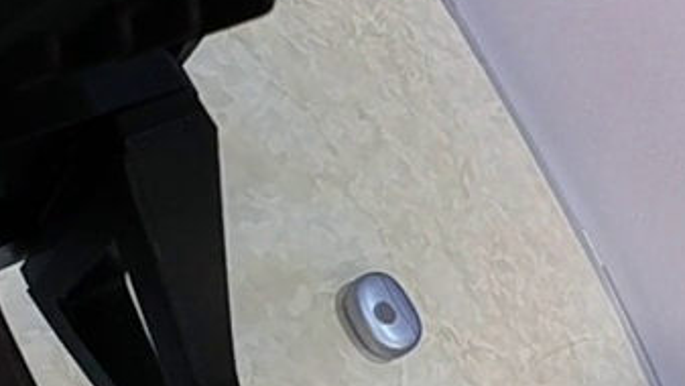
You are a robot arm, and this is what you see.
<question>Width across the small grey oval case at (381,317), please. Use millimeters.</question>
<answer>49 millimeters.</answer>
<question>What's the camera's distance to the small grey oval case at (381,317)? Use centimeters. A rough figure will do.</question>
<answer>46 centimeters.</answer>
